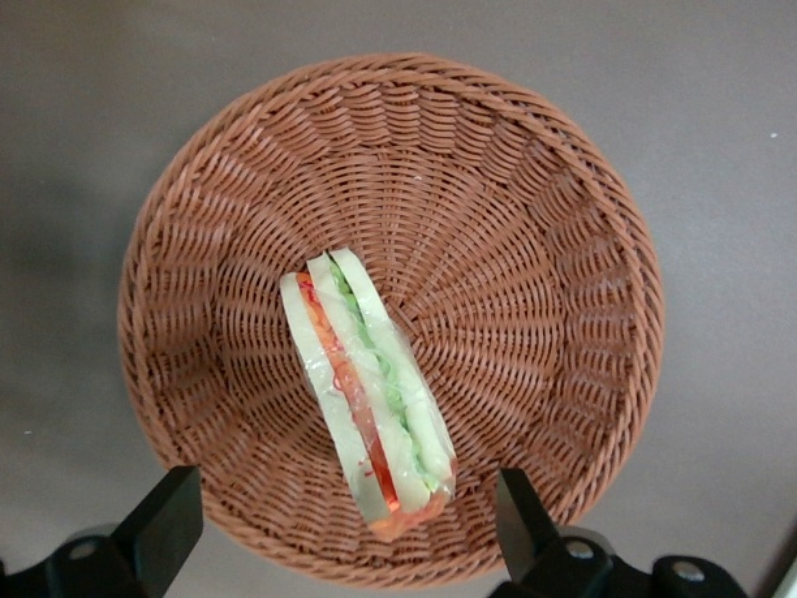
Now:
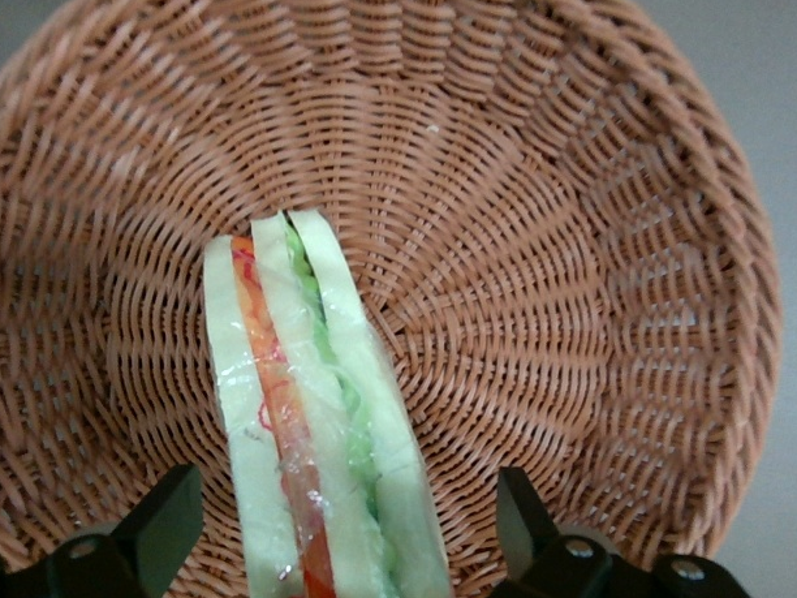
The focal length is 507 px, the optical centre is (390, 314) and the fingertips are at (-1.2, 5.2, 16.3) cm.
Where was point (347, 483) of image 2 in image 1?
[388, 413]
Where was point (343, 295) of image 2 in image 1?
[372, 303]
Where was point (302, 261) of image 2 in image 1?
[344, 284]
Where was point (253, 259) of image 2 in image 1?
[312, 287]
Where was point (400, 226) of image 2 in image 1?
[404, 248]
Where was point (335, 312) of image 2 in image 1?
[369, 315]
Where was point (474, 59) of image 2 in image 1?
[437, 130]
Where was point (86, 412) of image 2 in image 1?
[217, 400]
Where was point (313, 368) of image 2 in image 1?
[360, 351]
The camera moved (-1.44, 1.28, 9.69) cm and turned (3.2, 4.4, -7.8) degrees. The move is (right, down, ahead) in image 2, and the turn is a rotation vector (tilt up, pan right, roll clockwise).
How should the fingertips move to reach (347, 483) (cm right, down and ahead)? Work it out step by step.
Same point in image 1: (388, 413)
Lens distortion: small
With the camera's turn undone = (388, 413) rotated by (-3.2, -4.4, 7.8) degrees = (333, 439)
Parallax in y = 439 − 483 = -44 px
Pixels from centre = 439 − 314 = 125 px
Depth = (focal length × move down − pixels from centre × move ahead) / parallax = (507 × 1.28 − 125 × 9.69) / (-44) = (648.96 − 1211.25) / (-44) = -562.29 / (-44) = 12.8 cm
Right of the camera = (x − centre x) × depth / focal length = (347 − 390) × 12.8 / 507 = -1.1 cm
Down from the camera = (y − centre y) × depth / focal length = (483 − 314) × 12.8 / 507 = 4.3 cm
From the fingertips = (right, down, depth) − fingertips = (-1.1, 4.3, 12.8) − (-1.2, 5.2, 16.3) = (0.1, -0.9, -3.5) cm
Is that point where the fingertips would close? maybe
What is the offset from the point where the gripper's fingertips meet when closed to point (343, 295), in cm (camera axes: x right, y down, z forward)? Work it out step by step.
Same point in image 1: (372, 303)
Lens distortion: small
With the camera's turn undone = (372, 303) rotated by (-3.2, -4.4, 7.8) degrees = (333, 326)
Parallax in y = 326 − 295 = 31 px
Pixels from centre = 326 − 314 = 12 px
Depth = (focal length × move down − pixels from centre × move ahead) / parallax = (507 × 1.28 − 12 × 9.69) / 31 = (648.96 − 116.28) / 31 = 532.68 / 31 = 17.2 cm
Right of the camera = (x − centre x) × depth / focal length = (343 − 390) × 17.2 / 507 = -1.6 cm
Down from the camera = (y − centre y) × depth / focal length = (295 − 314) × 17.2 / 507 = -0.6 cm
From the fingertips = (right, down, depth) − fingertips = (-1.6, -0.6, 17.2) − (-1.2, 5.2, 16.3) = (-0.4, -5.8, 0.9) cm
Is that point where the fingertips would close? no
